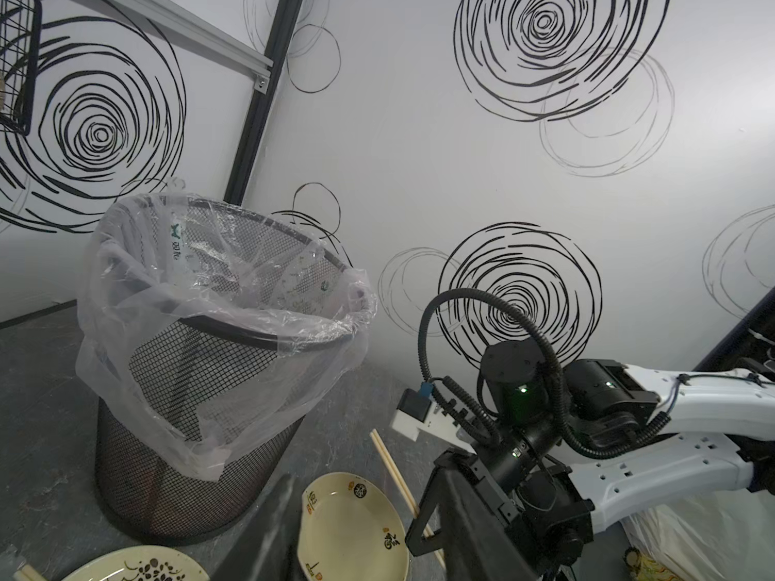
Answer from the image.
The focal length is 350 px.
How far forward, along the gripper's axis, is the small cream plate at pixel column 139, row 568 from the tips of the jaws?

Roughly 4.4 in ahead of the tips.

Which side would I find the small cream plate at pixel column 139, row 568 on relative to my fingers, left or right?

For the small cream plate at pixel column 139, row 568, it's left.

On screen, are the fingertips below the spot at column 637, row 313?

Yes.

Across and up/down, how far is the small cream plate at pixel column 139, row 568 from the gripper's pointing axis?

The sideways and vertical offset from the gripper's axis to the small cream plate at pixel column 139, row 568 is 8.2 in left and 10.6 in down.

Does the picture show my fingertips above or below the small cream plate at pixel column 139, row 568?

In the picture, the fingertips are above the small cream plate at pixel column 139, row 568.

